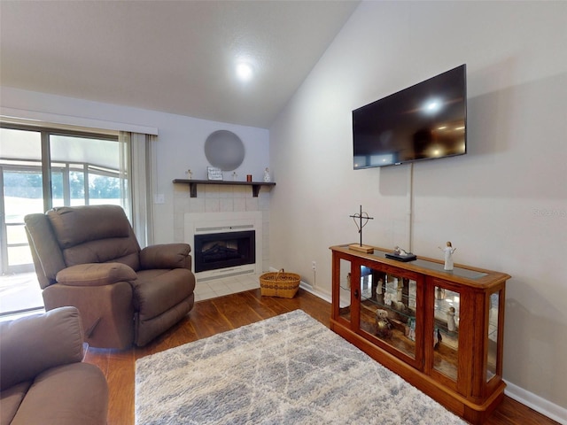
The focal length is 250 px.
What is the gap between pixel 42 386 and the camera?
0.80 meters

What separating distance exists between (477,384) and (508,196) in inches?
39.5

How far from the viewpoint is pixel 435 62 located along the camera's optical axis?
174cm

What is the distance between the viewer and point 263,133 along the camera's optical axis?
3764mm

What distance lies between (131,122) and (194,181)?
0.93 meters

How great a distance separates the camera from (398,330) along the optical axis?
5.65 ft

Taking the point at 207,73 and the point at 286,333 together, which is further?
the point at 207,73

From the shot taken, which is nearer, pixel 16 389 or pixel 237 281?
pixel 16 389

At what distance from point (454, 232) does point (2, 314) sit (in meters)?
3.93

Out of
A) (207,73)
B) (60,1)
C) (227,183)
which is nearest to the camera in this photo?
(60,1)

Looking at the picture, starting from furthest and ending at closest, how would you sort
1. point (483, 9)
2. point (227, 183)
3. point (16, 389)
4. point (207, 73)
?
point (227, 183)
point (207, 73)
point (483, 9)
point (16, 389)

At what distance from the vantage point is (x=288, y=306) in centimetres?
255

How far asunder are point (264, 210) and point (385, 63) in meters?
2.39

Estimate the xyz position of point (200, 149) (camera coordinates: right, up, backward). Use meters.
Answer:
(-1.10, 0.84, -3.30)

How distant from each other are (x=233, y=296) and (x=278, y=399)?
5.22 ft

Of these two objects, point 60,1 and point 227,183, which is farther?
point 227,183

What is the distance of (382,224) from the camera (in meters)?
2.13

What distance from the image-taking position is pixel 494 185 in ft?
4.77

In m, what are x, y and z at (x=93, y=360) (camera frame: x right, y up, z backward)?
(-1.32, -1.03, -1.73)

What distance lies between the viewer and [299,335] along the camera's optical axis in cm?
200

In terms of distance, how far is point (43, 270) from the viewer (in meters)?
1.82

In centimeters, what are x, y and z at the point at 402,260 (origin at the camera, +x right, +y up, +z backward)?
(77, -31, -161)

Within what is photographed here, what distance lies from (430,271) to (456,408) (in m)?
0.69
